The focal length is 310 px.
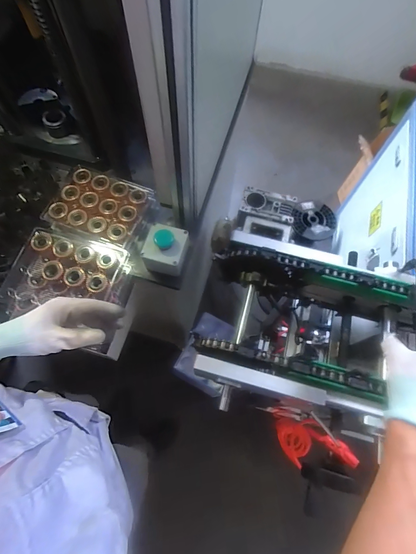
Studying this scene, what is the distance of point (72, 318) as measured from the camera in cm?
41.6

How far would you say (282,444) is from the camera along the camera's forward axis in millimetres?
817

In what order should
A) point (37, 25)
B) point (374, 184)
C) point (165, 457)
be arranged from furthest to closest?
point (374, 184) → point (165, 457) → point (37, 25)

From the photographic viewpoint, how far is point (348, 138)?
6.827 ft

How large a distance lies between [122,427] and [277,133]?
1968 mm

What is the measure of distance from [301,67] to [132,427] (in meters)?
2.567

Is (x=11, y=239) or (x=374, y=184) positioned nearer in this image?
(x=11, y=239)

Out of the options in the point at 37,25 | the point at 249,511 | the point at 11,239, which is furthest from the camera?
the point at 249,511

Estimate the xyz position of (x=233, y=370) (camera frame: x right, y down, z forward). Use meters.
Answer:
(0.045, 0.164, 0.541)

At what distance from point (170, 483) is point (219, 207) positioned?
0.969 m

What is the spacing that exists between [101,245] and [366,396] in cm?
55.5

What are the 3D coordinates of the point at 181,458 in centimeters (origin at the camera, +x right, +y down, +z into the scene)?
(-9.2, 62.7, 106.0)

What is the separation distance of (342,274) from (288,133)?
180.9 cm

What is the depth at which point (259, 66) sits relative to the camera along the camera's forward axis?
2126 mm

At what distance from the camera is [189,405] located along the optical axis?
3.763 feet

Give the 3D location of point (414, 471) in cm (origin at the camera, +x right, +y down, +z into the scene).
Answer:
(19.7, 18.5, 29.4)

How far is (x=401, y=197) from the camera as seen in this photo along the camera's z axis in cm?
107.6

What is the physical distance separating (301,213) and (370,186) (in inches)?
11.90

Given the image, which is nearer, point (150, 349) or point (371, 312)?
point (371, 312)

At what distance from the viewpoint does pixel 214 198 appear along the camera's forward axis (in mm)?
1109

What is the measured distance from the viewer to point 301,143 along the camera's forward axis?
6.884ft

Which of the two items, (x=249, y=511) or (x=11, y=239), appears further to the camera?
(x=249, y=511)

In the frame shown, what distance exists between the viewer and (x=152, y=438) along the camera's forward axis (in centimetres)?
109.8
